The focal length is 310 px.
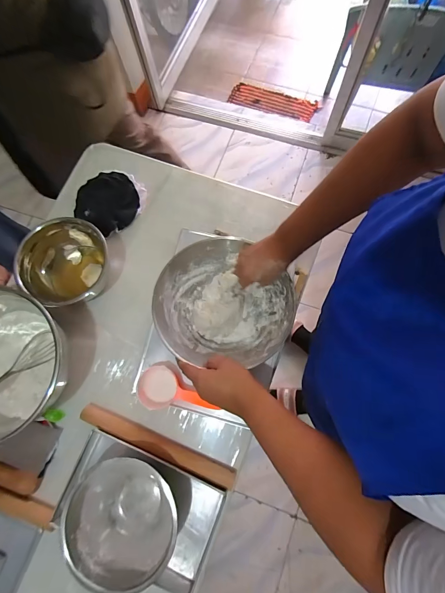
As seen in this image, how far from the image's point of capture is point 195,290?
620 mm

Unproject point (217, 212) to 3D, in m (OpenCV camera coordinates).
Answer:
(-0.010, -0.188, 0.678)

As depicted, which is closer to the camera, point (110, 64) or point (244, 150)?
point (110, 64)

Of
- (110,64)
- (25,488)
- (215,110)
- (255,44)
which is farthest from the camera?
(255,44)

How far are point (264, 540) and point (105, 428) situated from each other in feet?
3.16

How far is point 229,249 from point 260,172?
3.652ft

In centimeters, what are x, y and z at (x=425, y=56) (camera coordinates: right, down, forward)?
(79.6, -94.1, 119.8)

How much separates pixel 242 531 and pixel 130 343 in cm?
98.8

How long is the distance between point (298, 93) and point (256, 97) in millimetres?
257

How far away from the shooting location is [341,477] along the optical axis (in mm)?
328

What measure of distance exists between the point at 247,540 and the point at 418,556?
3.802ft

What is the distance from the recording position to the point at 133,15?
131.5cm

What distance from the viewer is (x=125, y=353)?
2.027 ft

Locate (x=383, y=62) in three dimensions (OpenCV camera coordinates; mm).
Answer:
(647, -939, 1224)

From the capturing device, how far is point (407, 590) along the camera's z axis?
0.24 metres

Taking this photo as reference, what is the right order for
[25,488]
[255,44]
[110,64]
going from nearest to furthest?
[25,488]
[110,64]
[255,44]

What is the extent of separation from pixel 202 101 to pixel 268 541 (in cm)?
207.4

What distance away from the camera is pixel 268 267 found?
480 mm

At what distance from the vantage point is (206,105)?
1.66 meters

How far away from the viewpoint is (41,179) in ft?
3.12

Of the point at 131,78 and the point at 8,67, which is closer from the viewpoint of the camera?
the point at 8,67

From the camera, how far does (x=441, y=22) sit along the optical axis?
3.407 feet

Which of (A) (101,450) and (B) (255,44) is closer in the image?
(A) (101,450)
